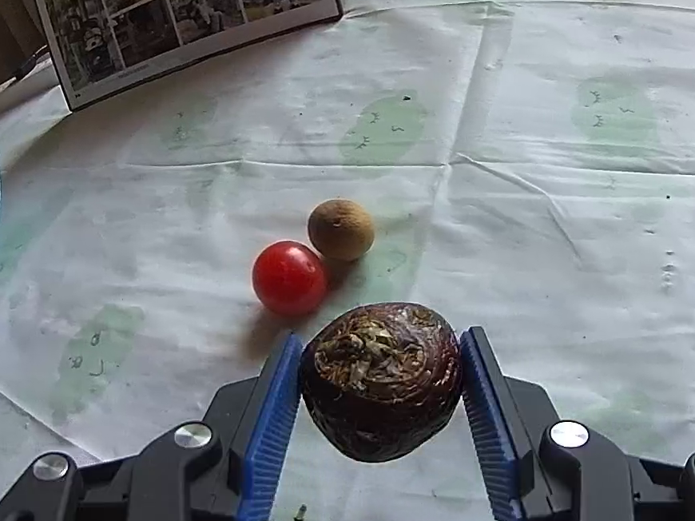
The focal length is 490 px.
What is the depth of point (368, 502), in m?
0.13
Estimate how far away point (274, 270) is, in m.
0.18
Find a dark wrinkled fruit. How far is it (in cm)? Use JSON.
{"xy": [378, 375], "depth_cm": 10.2}
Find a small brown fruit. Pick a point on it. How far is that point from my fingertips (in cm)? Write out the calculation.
Where the fingertips would meet: at (384, 350), depth ~ 12.9 cm
Small brown fruit: at (343, 232), depth ~ 19.1 cm
Ahead = object depth - fingertip depth = 19.1 - 12.9 = 6.2 cm
Right of the fingertips ~ -1.6 cm
Down from the fingertips ~ -3.0 cm
Total distance = sqrt(ahead**2 + right**2 + down**2) = sqrt(6.2**2 + (-1.6)**2 + (-3.0)**2) = 7.1 cm
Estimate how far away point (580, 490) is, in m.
0.06
